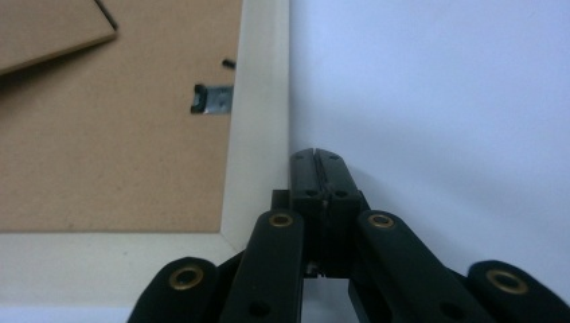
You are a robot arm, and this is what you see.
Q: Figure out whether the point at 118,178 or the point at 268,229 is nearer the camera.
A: the point at 268,229
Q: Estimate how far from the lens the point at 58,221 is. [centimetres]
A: approx. 15.0 cm
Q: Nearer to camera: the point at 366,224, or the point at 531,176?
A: the point at 366,224
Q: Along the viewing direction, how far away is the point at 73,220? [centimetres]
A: approx. 15.0 cm
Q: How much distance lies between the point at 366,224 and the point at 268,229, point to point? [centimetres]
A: approx. 2.4 cm
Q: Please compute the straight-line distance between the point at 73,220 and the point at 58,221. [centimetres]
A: approx. 0.8 cm
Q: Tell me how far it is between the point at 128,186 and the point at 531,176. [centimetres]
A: approx. 21.0 cm
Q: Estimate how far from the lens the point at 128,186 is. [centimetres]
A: approx. 15.7 cm
